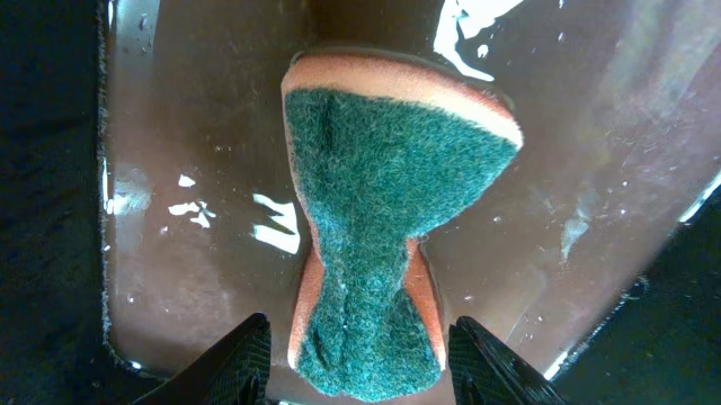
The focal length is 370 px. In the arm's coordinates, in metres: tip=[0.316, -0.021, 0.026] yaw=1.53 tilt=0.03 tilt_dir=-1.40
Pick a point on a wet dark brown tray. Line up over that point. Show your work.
Wet dark brown tray: pixel (193, 270)
Going straight down, the gripper lands at: (358, 319)
Error right in the image ≈ -0.058 m
Error up in the image ≈ -0.005 m, ignoring height (the point only appears above the landing spot because of the viewpoint)
Image right, in the arm's axes = (cos(yaw), sin(yaw)) = (cos(1.53), sin(1.53)) = (0.041, 0.999)
Image up, in the arm's axes = (-sin(yaw), cos(yaw)) = (-0.999, 0.041)
Move = error right * image right + error up * image up = -0.058 * (0.041, 0.999) + (-0.005) * (-0.999, 0.041) = (0.003, -0.058) m
Goal = tip + move = (0.316, -0.021) + (0.003, -0.058) = (0.319, -0.079) m
Distance to move = sqrt(0.003^2 + (-0.058)^2) = 0.058 m
Lined up to begin with (within 0.02 m)? 0.058 >= 0.02, so no
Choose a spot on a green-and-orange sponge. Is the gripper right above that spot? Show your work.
Green-and-orange sponge: pixel (383, 225)
Going straight down, the gripper lands at: (358, 319)
Error right in the image ≈ 0.006 m
Error up in the image ≈ 0.027 m
Image right, in the arm's axes = (cos(yaw), sin(yaw)) = (cos(1.53), sin(1.53)) = (0.041, 0.999)
Image up, in the arm's axes = (-sin(yaw), cos(yaw)) = (-0.999, 0.041)
Move = error right * image right + error up * image up = 0.006 * (0.041, 0.999) + 0.027 * (-0.999, 0.041) = (-0.027, 0.007) m
Goal = tip + move = (0.316, -0.021) + (-0.027, 0.007) = (0.289, -0.014) m
Distance to move = sqrt((-0.027)^2 + 0.007^2) = 0.028 m
Lined up (within 0.02 m)? 0.028 >= 0.02, so no
